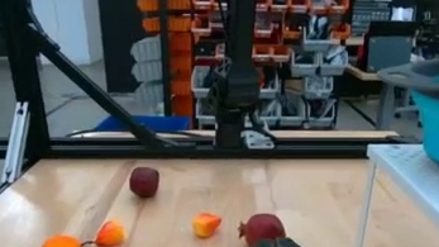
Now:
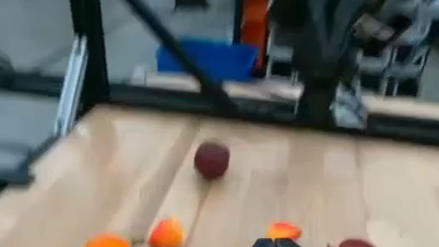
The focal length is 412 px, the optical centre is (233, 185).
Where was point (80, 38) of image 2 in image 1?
[22, 103]
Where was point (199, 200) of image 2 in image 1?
[136, 212]
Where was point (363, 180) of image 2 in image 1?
[272, 185]
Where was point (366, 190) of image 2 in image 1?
[274, 191]
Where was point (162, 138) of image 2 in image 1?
[101, 176]
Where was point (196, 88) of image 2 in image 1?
[129, 135]
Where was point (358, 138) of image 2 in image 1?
[269, 159]
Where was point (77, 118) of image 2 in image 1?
[23, 169]
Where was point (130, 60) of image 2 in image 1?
hidden
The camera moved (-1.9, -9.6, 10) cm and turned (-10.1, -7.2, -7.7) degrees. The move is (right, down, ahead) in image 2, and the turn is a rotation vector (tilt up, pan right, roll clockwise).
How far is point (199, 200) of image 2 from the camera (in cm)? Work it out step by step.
In image 1: (136, 212)
Lens distortion: small
Corrected for the turn = (136, 212) rotated by (10.1, 7.2, 7.7) degrees = (191, 130)
Parallax in y = 130 - 200 = -70 px
Pixels from centre = 130 - 185 = -55 px
Depth = (focal length × move down - pixels from centre × move ahead) / parallax = (412 × (-9.6) - (-55) × 10) / (-70) = (-3955.2 - (-550)) / (-70) = -3405.2 / (-70) = 48.6 cm
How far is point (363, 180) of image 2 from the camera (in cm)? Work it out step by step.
In image 1: (272, 185)
Lens distortion: small
Corrected for the turn = (272, 185) rotated by (10.1, 7.2, 7.7) degrees = (331, 120)
Parallax in y = 120 - 180 = -60 px
Pixels from centre = 120 - 185 = -65 px
Depth = (focal length × move down - pixels from centre × move ahead) / parallax = (412 × (-9.6) - (-65) × 10) / (-60) = (-3955.2 - (-650)) / (-60) = -3305.2 / (-60) = 55.1 cm
